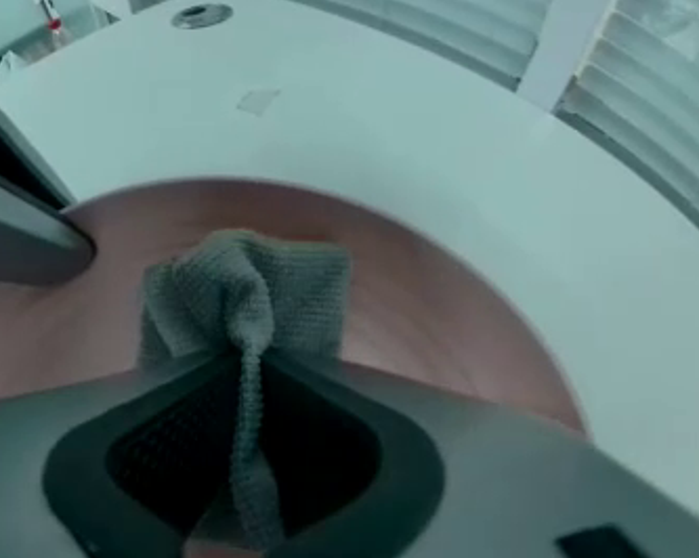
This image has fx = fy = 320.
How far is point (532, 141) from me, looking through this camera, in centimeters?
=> Around 19.8 cm.
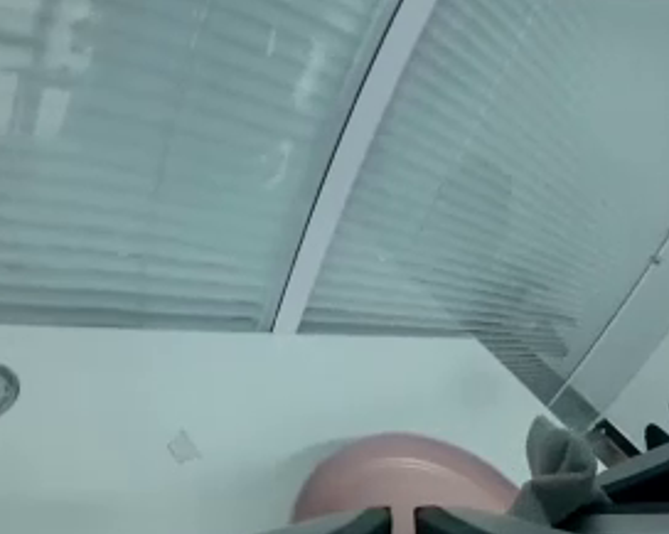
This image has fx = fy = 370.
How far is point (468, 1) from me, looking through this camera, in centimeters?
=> Around 35.8 cm.
